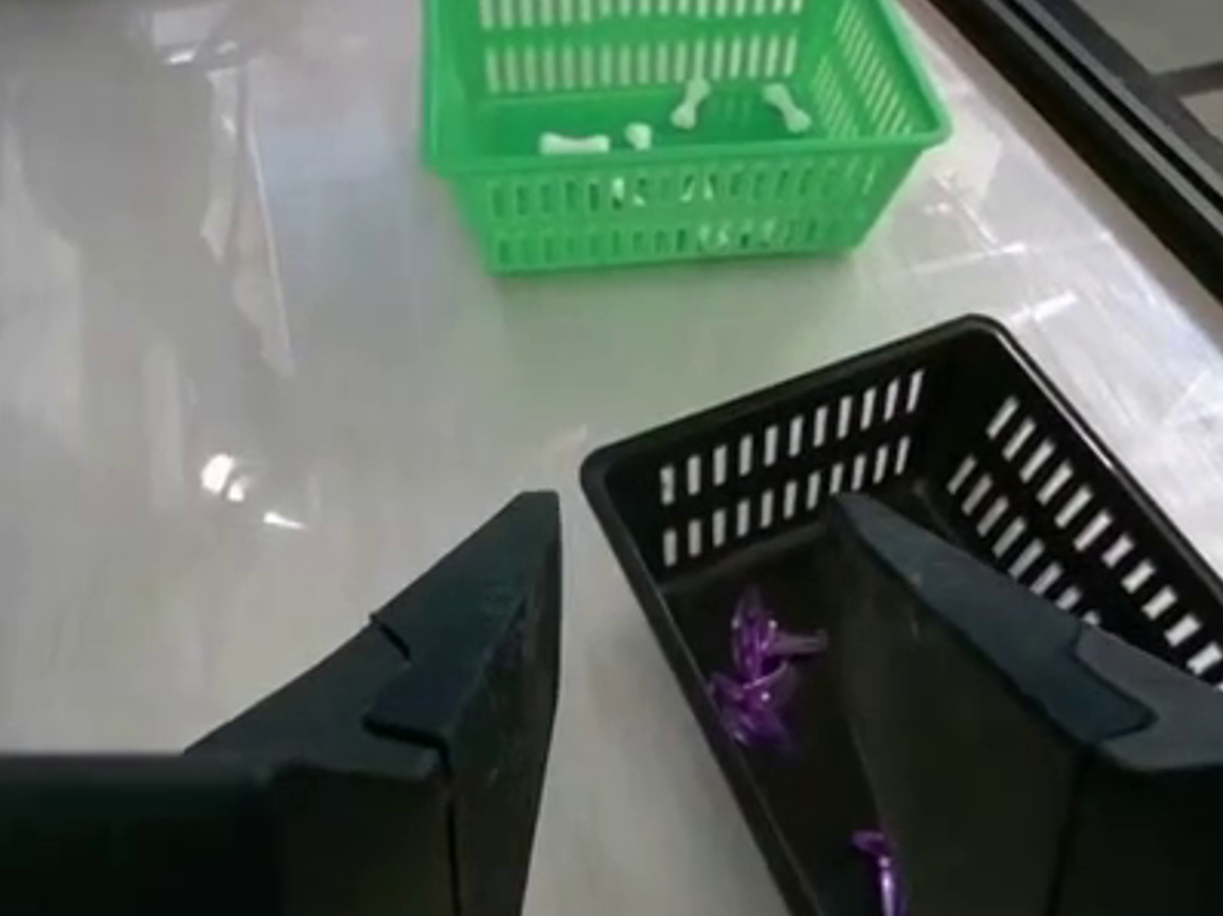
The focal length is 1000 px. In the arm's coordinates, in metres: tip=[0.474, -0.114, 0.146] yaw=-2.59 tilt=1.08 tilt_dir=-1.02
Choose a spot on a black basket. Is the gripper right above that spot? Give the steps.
Black basket: pixel (929, 422)
Where the gripper would land: (670, 892)
Gap right in the picture ≈ 0.070 m
Gap up in the picture ≈ 0.104 m
Picture right, in the arm's axes = (cos(yaw), sin(yaw)) = (cos(-2.59), sin(-2.59)) = (-0.852, -0.524)
Picture up, in the arm's axes = (-sin(yaw), cos(yaw)) = (0.524, -0.852)
Move = gap right · picture right + gap up · picture up = 0.070 · (-0.852, -0.524) + 0.104 · (0.524, -0.852) = (-0.005, -0.125) m
New position = tip + move = (0.474, -0.114) + (-0.005, -0.125) = (0.469, -0.239) m
Length of the move = √((-0.005)² + (-0.125)²) = 0.125 m
Lined up (within 0.02 m)? 0.125 ≥ 0.02, so no
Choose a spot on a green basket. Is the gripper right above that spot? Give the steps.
Green basket: pixel (576, 32)
Where the gripper would land: (670, 892)
Gap right in the picture ≈ -0.028 m
Gap up in the picture ≈ 0.270 m
Picture right, in the arm's axes = (cos(yaw), sin(yaw)) = (cos(-2.59), sin(-2.59)) = (-0.852, -0.524)
Picture up, in the arm's axes = (-sin(yaw), cos(yaw)) = (0.524, -0.852)
Move = gap right · picture right + gap up · picture up = -0.028 · (-0.852, -0.524) + 0.270 · (0.524, -0.852) = (0.165, -0.215) m
New position = tip + move = (0.474, -0.114) + (0.165, -0.215) = (0.639, -0.329) m
Length of the move = √(0.165² + (-0.215)²) = 0.271 m
Lined up (within 0.02 m)? 0.271 ≥ 0.02, so no
